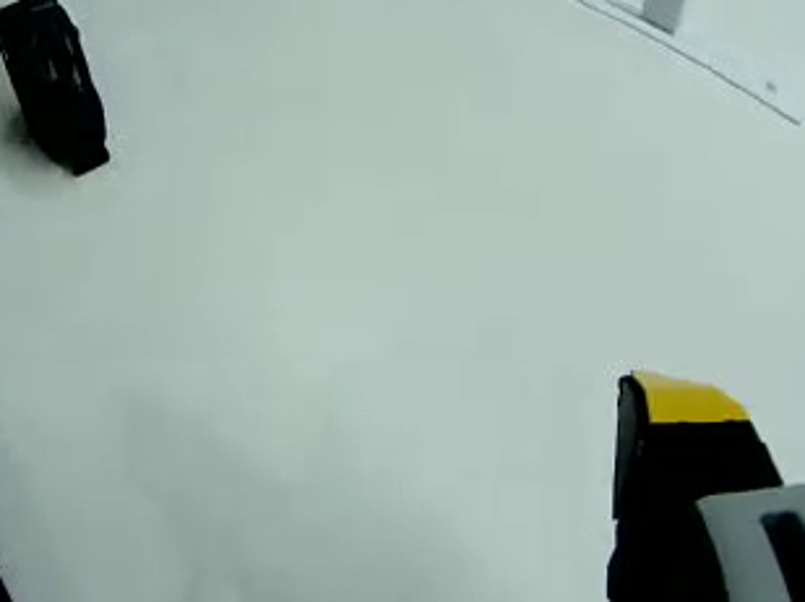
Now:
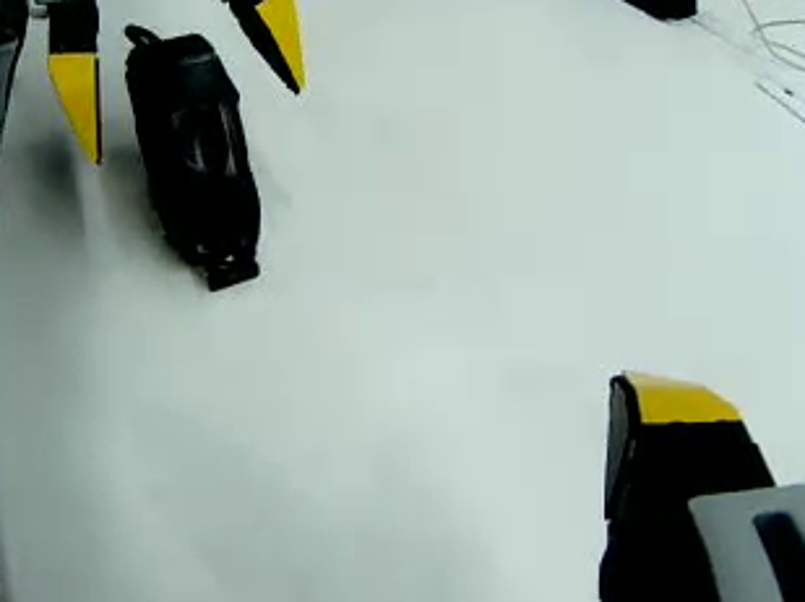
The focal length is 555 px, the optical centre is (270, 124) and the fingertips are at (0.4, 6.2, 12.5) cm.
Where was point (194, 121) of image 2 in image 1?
[45, 40]
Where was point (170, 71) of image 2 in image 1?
[24, 18]
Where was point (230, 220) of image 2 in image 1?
[83, 126]
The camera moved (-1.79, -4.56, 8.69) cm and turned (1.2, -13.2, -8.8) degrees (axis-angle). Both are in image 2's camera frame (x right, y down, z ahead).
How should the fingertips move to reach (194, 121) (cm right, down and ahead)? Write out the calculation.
In image 1: (45, 40)
Lens distortion: too large to triangulate
Estimated depth ~ 22.4 cm
Right of the camera = (x - centre x) * depth / focal length = (194 - 270) * 22.4 / 555 = -3.1 cm
Down from the camera = (y - centre y) * depth / focal length = (121 - 124) * 22.4 / 555 = -0.1 cm
From the fingertips = (right, down, depth) - fingertips = (-3.1, -0.1, 22.4) - (0.4, 6.2, 12.5) = (-3.5, -6.3, 9.9) cm
Between the fingers? no
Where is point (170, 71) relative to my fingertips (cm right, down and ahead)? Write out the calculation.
In image 1: (24, 18)
Lens distortion: too large to triangulate
Estimated depth ~ 22.7 cm
Right of the camera = (x - centre x) * depth / focal length = (170 - 270) * 22.7 / 555 = -4.1 cm
Down from the camera = (y - centre y) * depth / focal length = (71 - 124) * 22.7 / 555 = -2.2 cm
From the fingertips = (right, down, depth) - fingertips = (-4.1, -2.2, 22.7) - (0.4, 6.2, 12.5) = (-4.5, -8.4, 10.2) cm
Between the fingers? no
